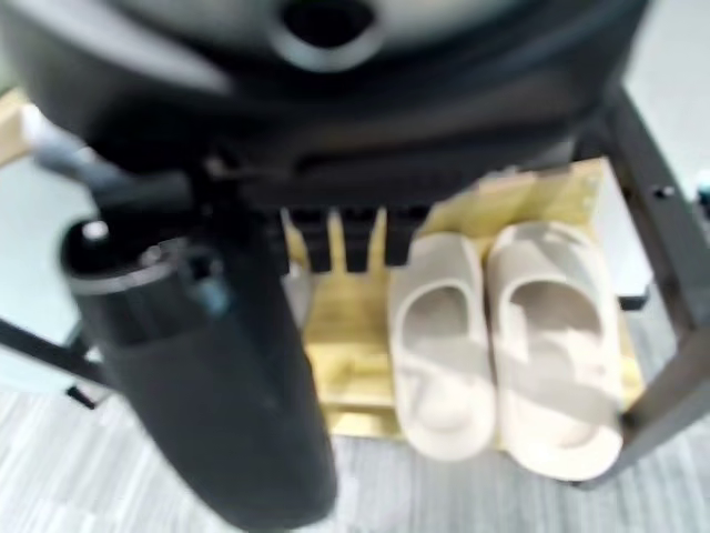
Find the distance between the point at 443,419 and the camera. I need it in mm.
317 mm
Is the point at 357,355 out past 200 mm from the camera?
yes
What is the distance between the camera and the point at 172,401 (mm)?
63 mm
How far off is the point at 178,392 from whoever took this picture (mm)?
62 mm
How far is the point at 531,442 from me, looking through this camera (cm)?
28.1 cm
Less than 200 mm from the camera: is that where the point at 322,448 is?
yes
